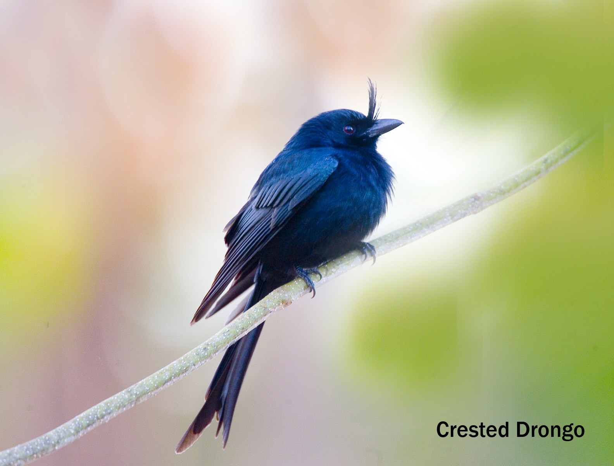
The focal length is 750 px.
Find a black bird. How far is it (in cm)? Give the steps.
Location: (295, 231)
Edge pixels: (175, 449), (375, 89)
Apparent span = √((375 − 175)² + (449 − 89)²) = 412 px
Actual span ≈ 24.0 cm
Depth = focal length × actual span ÷ apparent span = 750 × 24.0 ÷ 412 = 43.7 cm
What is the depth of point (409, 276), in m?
0.42
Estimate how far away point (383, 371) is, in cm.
39.3
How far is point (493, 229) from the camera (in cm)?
39.7
